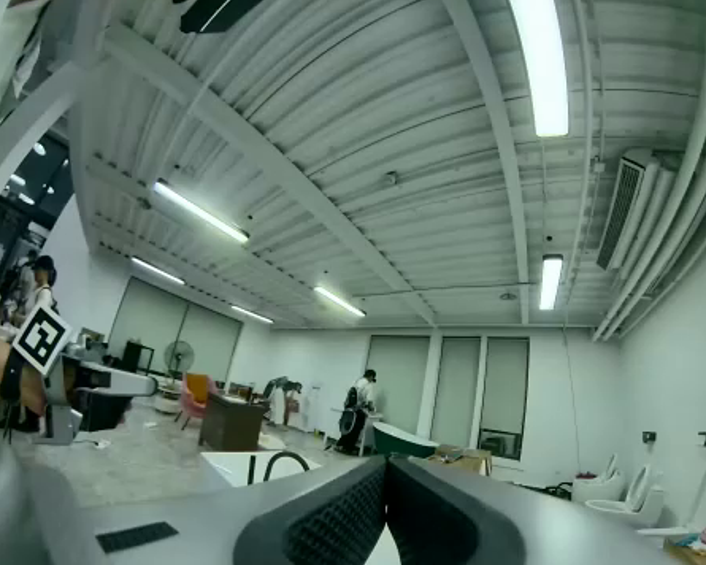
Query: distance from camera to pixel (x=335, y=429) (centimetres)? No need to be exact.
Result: Approx. 461 centimetres
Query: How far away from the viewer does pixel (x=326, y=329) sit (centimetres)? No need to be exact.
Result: Approx. 616 centimetres
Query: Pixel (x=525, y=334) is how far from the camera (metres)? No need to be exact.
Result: Approx. 3.61 metres
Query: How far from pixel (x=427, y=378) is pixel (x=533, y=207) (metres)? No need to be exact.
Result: Approx. 3.61 metres
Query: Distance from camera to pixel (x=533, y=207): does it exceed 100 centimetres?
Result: Yep
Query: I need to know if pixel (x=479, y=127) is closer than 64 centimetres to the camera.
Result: Nope
